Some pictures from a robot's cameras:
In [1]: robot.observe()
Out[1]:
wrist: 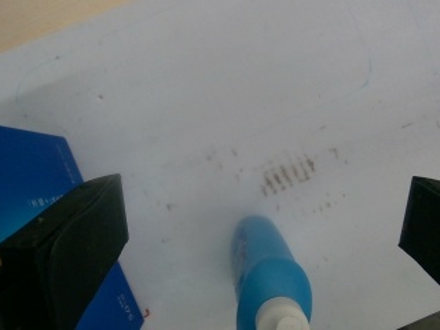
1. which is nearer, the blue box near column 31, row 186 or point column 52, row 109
the blue box near column 31, row 186
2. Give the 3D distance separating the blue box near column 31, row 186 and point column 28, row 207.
2.3 centimeters
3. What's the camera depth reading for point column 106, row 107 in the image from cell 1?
36.5 centimeters
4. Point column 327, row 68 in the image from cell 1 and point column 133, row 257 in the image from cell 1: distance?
33.3 centimeters
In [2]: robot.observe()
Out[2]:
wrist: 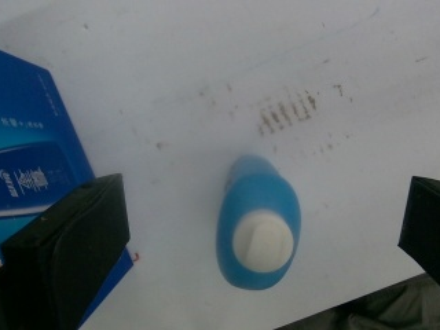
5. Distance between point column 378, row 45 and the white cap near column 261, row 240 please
28.7 centimeters
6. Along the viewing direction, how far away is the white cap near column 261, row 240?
15.6 centimeters
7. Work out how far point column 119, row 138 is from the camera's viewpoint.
34.9 centimeters
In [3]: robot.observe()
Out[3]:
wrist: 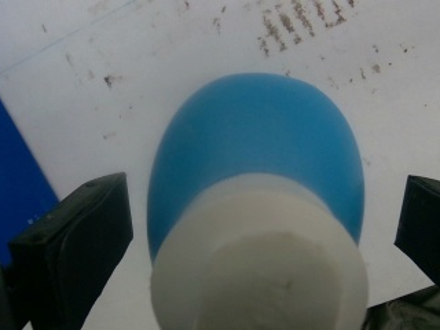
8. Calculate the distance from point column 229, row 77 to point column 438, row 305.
26.1 centimeters
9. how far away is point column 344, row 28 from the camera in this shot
20.5 centimeters
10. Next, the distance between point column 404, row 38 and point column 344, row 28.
4.3 centimeters
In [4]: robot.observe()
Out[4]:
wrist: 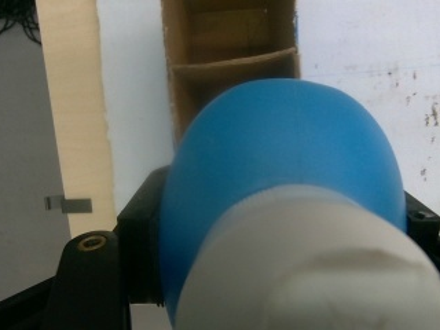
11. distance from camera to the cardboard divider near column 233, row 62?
22.5 centimeters
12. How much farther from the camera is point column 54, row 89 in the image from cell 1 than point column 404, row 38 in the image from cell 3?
16.2 centimeters
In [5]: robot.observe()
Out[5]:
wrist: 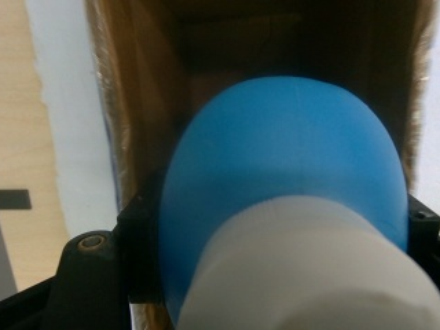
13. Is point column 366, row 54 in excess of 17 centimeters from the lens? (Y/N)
N
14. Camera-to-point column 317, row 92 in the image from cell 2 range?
33.3 centimeters
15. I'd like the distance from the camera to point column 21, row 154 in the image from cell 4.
116.2 centimeters
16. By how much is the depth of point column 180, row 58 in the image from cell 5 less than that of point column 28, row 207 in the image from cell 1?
3.8 centimeters
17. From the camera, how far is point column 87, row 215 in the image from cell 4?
44.2 centimeters
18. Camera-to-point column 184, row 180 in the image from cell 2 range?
34.9 centimeters
